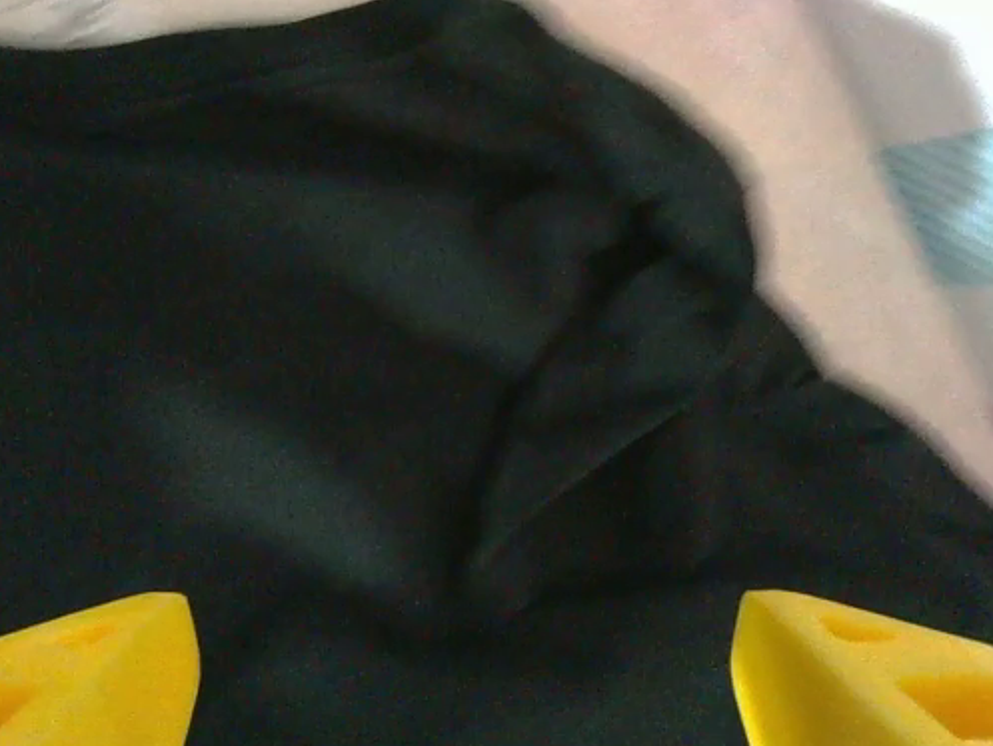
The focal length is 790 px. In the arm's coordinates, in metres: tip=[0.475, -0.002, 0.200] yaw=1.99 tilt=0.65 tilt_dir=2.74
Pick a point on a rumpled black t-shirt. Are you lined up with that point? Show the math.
Rumpled black t-shirt: pixel (230, 357)
Spot straight below the gripper: (196, 444)
Offset right in the picture: about 0.011 m
Offset up in the picture: about 0.027 m
Picture right, in the arm's axes = (cos(yaw), sin(yaw)) = (cos(1.99), sin(1.99)) = (-0.407, 0.913)
Picture up, in the arm's axes = (-sin(yaw), cos(yaw)) = (-0.913, -0.407)
Move = offset right * picture right + offset up * picture up = 0.011 * (-0.407, 0.913) + 0.027 * (-0.913, -0.407) = (-0.029, -0.001) m
Target = tip + move = (0.475, -0.002) + (-0.029, -0.001) = (0.446, -0.003) m
Length of the move = sqrt((-0.029)^2 + (-0.001)^2) = 0.029 m
Lined up (within 0.02 m)? 0.029 >= 0.02, so no
